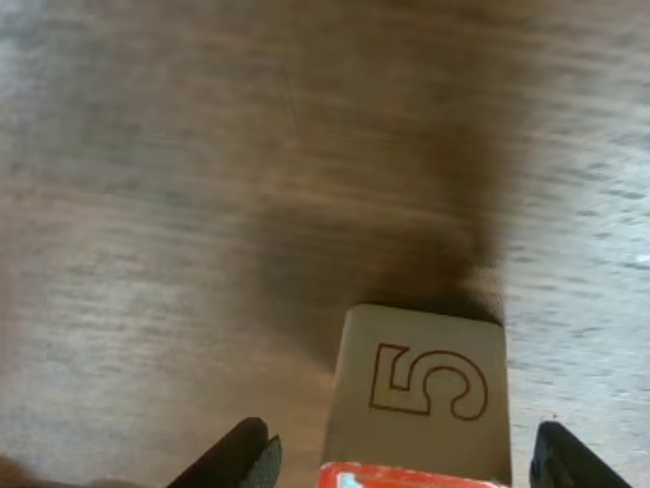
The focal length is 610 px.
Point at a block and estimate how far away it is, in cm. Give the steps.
Location: (414, 481)
Edges: (329, 412), (509, 441)
Apparent size = sqrt((509 - 329)**2 + (441 - 412)**2) = 182 px
True size ~ 2.9 cm
Depth = focal length * true size / apparent size = 610 * 2.9 / 182 = 9.7 cm
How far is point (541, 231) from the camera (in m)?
0.09
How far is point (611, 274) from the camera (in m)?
0.10
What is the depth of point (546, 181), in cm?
8.7
